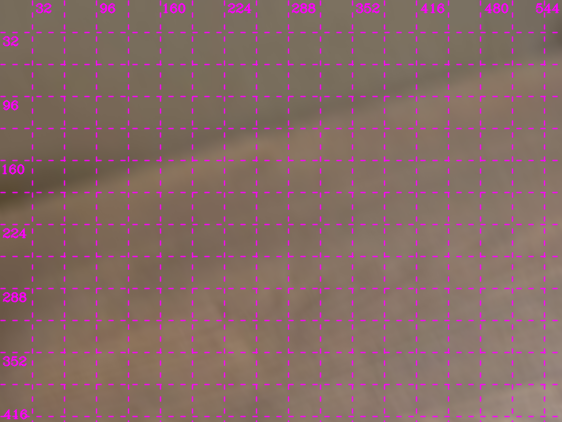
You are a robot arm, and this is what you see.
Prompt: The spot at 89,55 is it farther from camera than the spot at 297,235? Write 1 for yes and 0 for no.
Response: 1

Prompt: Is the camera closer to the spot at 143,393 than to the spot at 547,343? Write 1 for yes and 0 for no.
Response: 0

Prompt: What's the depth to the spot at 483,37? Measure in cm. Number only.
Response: 58.9

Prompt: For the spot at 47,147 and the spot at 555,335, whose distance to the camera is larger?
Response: spot at 47,147

